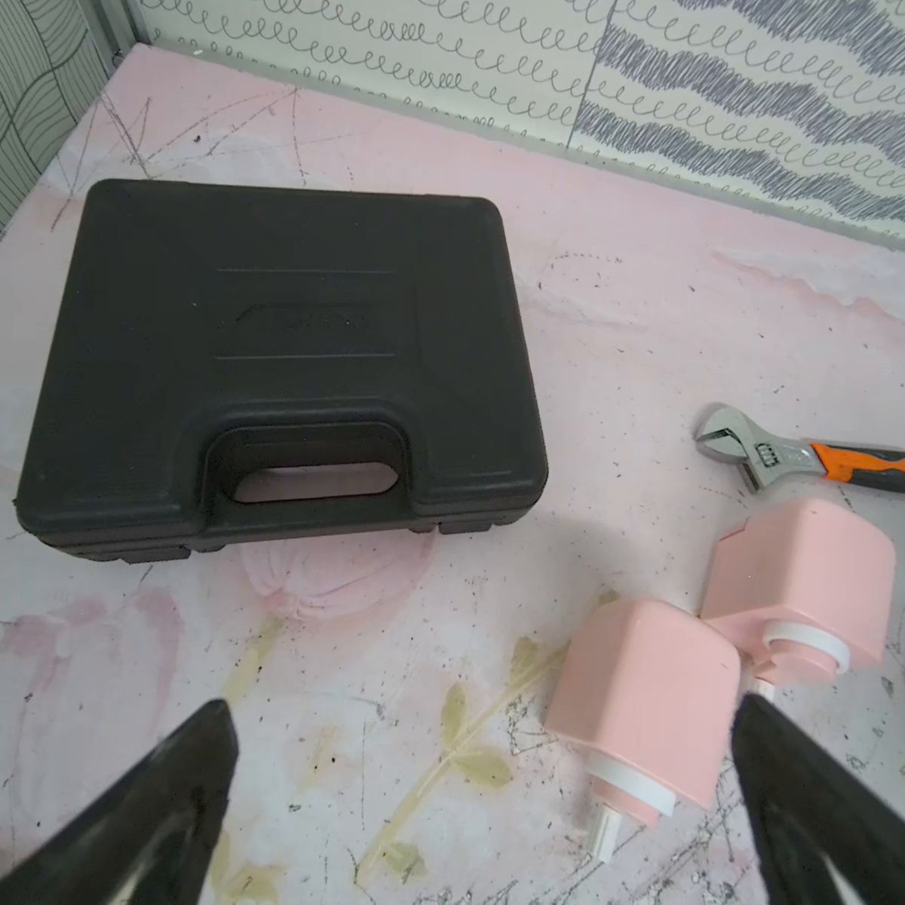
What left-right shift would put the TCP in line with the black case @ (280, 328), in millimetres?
102 left
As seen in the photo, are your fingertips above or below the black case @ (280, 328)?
below
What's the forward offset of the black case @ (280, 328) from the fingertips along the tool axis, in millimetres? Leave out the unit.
188
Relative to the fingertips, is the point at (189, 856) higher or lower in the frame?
lower
